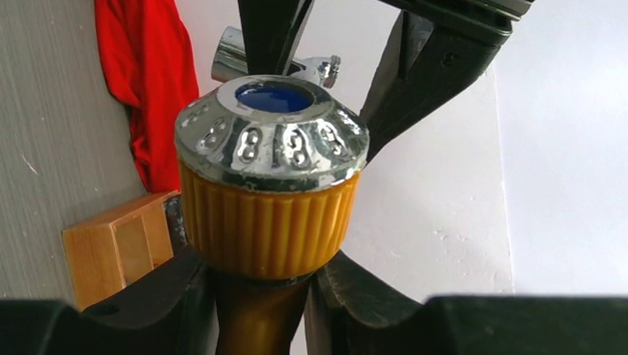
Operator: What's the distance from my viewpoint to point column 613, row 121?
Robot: around 76.0 centimeters
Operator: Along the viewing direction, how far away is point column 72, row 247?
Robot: around 38.5 centimeters
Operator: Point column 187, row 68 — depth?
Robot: around 63.2 centimeters
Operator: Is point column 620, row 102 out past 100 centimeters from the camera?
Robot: no
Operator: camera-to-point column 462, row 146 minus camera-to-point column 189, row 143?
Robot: around 67.1 centimeters
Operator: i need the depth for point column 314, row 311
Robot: around 10.0 centimeters
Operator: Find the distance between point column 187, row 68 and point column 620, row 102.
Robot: around 70.3 centimeters
